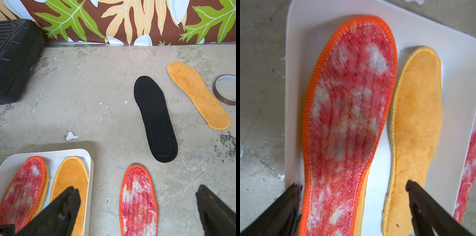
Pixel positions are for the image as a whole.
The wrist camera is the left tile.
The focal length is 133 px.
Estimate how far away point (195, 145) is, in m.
0.308
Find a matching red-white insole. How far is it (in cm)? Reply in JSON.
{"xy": [138, 212], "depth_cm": 25.1}
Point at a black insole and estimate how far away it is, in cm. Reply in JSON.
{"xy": [156, 120], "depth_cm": 33.2}
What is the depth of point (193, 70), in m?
0.397
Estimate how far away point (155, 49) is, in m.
0.462
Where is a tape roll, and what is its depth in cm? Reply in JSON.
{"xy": [231, 90], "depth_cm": 36.7}
